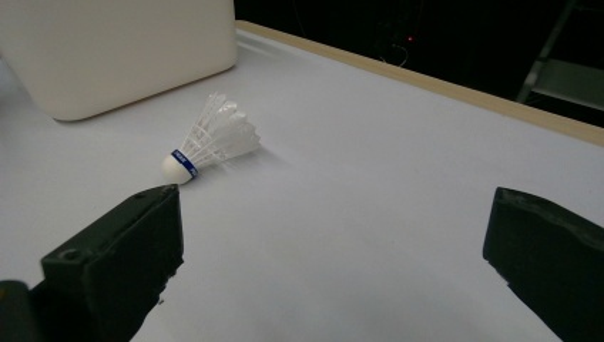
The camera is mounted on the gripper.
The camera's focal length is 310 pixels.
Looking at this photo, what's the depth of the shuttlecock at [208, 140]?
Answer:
9.8 inches.
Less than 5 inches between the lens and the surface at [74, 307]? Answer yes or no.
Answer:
Yes.
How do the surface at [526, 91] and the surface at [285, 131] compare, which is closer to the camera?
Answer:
The surface at [285, 131].
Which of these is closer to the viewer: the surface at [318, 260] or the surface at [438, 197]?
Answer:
The surface at [318, 260].
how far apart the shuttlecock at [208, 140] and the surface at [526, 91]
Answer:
61.9 inches.
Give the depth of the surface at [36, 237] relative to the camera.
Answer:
8.5 inches.
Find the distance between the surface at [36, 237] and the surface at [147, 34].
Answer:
8.8 inches.
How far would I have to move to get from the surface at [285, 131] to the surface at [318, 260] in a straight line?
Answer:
6.0 inches.
